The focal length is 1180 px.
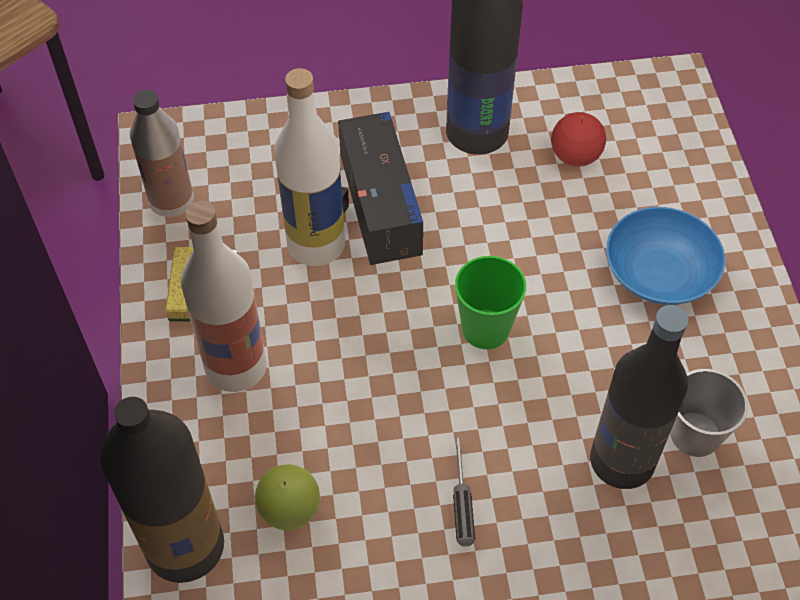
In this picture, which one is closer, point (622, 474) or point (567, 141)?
point (622, 474)

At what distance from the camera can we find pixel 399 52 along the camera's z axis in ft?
9.31

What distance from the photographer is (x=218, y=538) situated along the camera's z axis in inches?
50.06

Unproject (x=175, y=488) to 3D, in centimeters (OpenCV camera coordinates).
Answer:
(-21.1, 17.7, 110.5)

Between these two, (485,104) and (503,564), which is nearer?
(503,564)

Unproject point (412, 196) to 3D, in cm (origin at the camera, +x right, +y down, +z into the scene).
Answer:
(1.6, -13.1, 148.8)

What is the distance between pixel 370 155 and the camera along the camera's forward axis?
1526 mm

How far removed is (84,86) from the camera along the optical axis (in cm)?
277.8

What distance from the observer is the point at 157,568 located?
1.26 metres

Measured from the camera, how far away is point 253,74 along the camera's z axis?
9.181 feet

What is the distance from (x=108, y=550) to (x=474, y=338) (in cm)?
102.7

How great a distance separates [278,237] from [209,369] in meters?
0.23

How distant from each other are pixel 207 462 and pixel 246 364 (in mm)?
121

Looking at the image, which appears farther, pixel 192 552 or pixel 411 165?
pixel 411 165

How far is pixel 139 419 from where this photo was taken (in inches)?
41.09

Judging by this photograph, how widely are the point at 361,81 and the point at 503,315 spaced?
1532mm

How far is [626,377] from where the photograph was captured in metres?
1.19
